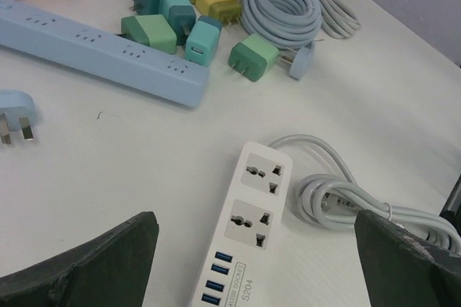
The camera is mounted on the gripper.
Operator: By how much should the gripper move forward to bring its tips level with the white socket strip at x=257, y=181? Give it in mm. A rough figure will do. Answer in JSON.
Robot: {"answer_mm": 100}
